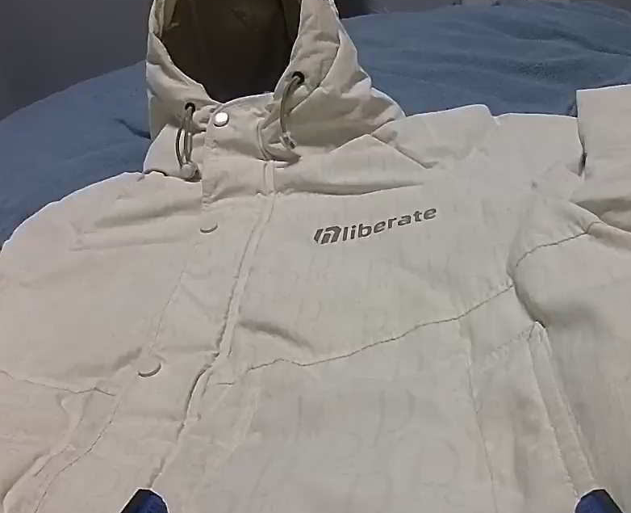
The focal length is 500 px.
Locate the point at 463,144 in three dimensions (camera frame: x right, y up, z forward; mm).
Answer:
(116, 94, 387)

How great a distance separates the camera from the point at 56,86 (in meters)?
2.02

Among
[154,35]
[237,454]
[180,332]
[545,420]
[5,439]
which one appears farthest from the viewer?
[154,35]

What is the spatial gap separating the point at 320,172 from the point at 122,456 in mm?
266

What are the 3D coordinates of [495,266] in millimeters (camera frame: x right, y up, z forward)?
(92, -3, 244)

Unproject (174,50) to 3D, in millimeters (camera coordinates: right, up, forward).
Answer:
(-163, 240, 524)

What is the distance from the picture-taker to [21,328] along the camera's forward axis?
1.133 feet

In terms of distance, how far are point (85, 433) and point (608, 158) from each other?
1.185ft

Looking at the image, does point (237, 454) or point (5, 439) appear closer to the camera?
point (237, 454)

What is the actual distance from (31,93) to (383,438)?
2.52m

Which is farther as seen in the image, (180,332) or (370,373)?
(180,332)

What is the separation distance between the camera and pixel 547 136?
1.142ft

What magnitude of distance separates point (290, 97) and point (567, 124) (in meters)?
0.23

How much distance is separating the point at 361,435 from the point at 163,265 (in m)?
0.26

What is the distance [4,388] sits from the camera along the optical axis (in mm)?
284

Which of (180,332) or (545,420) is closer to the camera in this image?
(545,420)

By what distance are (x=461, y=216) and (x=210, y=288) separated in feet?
0.55

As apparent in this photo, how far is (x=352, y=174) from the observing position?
1.287 feet

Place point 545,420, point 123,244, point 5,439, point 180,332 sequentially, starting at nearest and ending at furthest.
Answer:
point 545,420 → point 5,439 → point 180,332 → point 123,244

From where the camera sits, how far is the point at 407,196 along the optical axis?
13.40 inches

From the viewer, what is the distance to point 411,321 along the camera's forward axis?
0.24 meters

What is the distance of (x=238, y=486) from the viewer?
158mm

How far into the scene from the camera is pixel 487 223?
273 mm
